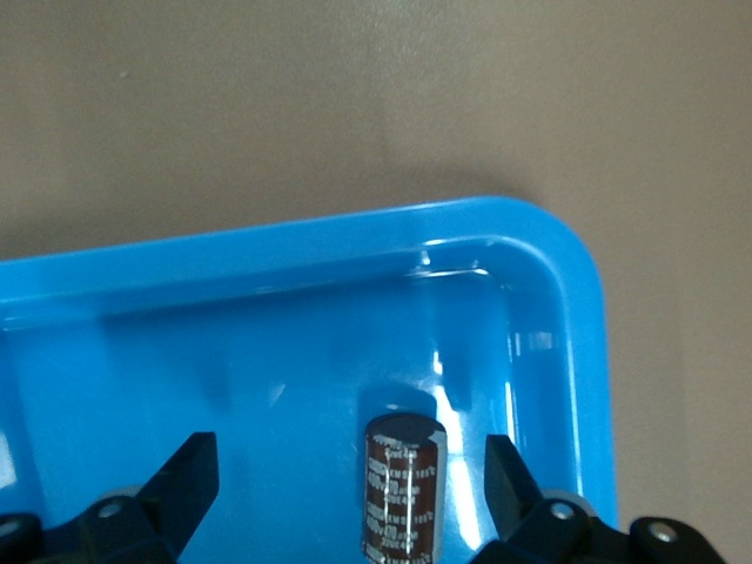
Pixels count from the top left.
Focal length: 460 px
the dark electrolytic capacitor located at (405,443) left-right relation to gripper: right
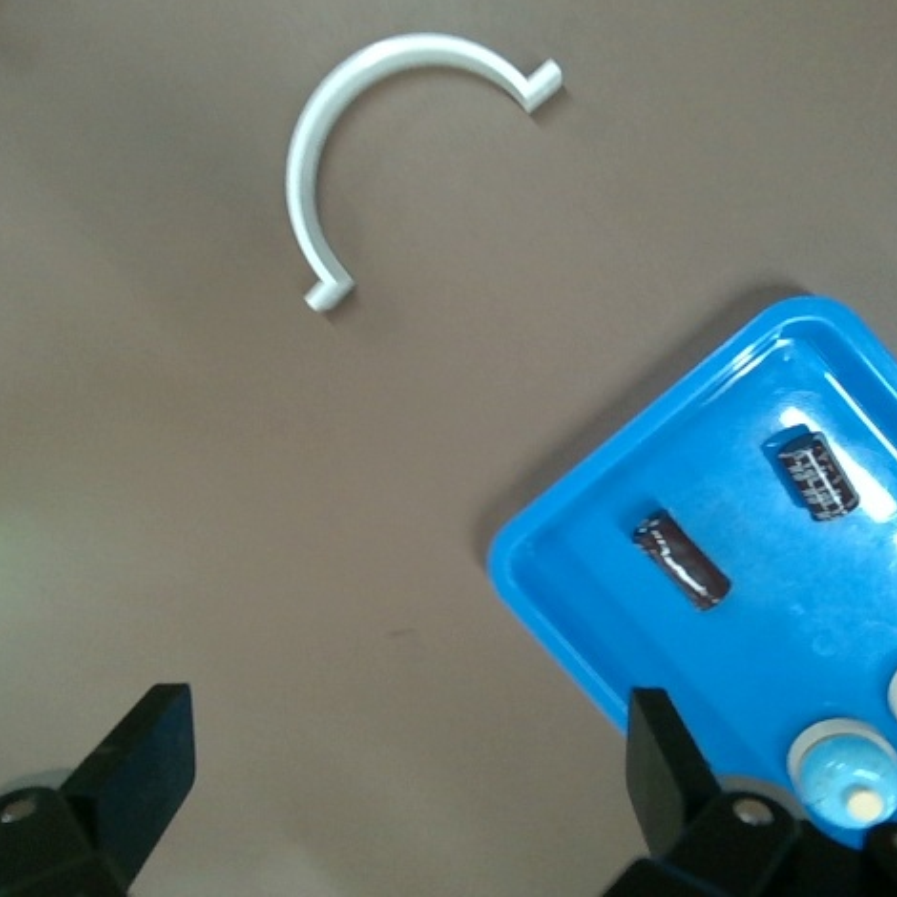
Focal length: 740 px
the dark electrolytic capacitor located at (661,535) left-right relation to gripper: right
